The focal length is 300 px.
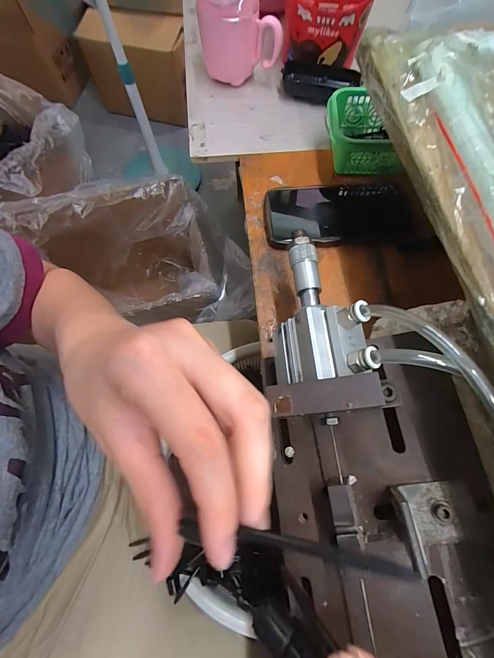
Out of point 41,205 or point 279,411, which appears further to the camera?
point 41,205

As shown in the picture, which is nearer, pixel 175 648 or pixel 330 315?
pixel 330 315

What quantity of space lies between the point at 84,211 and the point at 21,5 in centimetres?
121.1

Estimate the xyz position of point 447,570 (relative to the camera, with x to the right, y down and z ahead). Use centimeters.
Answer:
(12.9, 15.5, 19.6)

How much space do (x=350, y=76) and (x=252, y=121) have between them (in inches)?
6.22

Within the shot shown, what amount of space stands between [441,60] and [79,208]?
0.685 meters

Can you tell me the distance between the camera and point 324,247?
330mm

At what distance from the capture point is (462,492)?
0.654 ft

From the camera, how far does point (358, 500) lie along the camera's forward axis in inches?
8.70

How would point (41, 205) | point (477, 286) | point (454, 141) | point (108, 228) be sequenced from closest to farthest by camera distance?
point (477, 286) → point (454, 141) → point (41, 205) → point (108, 228)

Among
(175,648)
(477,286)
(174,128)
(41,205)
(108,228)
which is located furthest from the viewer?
(174,128)

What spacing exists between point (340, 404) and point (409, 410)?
86 mm

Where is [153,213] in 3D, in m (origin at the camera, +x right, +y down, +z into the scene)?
(-0.223, -0.279, 0.714)

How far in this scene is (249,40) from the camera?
372 millimetres

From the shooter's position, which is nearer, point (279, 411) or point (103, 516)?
point (279, 411)

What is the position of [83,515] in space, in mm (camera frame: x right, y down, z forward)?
(-172, 196, 336)

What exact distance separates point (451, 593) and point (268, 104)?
1.765ft

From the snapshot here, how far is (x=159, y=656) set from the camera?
0.350 meters

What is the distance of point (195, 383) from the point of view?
12.1 centimetres

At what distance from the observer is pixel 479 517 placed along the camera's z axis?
198 millimetres

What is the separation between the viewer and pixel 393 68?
8.93 inches

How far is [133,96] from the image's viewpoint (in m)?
0.982
